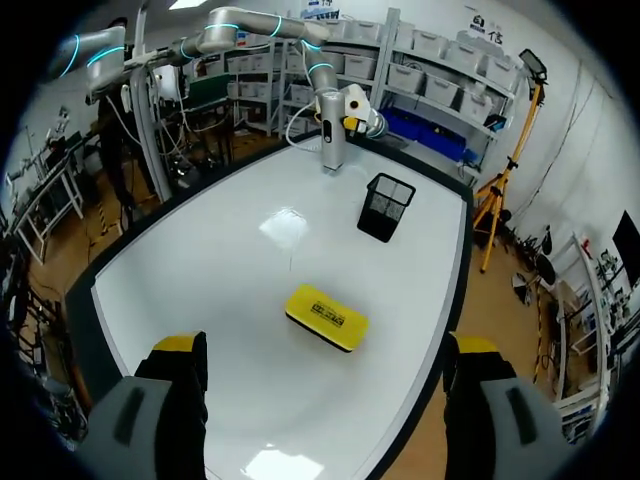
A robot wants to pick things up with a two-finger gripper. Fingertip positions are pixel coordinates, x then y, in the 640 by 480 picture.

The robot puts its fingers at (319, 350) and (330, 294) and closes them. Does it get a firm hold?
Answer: Yes

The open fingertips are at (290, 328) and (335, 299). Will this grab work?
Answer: Yes

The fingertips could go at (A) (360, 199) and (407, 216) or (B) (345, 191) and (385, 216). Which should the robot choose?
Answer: A

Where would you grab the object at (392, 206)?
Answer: [[364, 193], [407, 215]]

